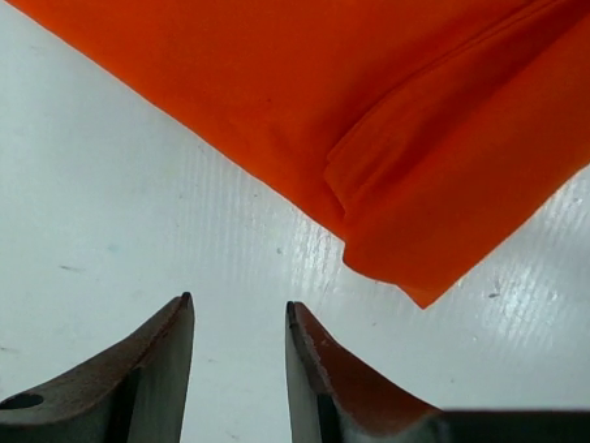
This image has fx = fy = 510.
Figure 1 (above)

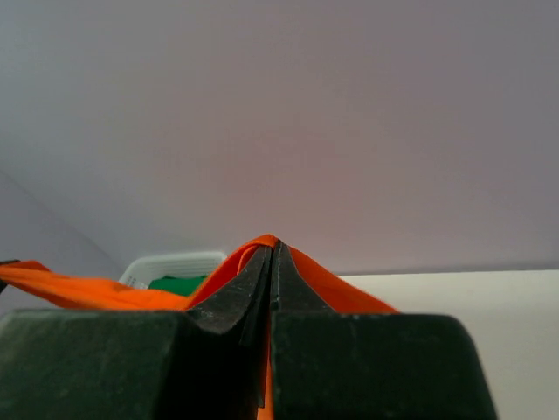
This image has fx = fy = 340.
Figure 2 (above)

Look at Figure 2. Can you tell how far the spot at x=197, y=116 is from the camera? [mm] 562 millimetres
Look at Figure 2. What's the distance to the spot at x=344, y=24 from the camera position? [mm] 414 millimetres
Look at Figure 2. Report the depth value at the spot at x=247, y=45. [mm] 457 millimetres
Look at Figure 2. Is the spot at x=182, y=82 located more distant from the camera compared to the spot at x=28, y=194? no
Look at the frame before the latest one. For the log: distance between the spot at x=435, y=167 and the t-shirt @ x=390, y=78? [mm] 39 millimetres
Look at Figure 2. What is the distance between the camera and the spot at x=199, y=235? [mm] 830 millimetres
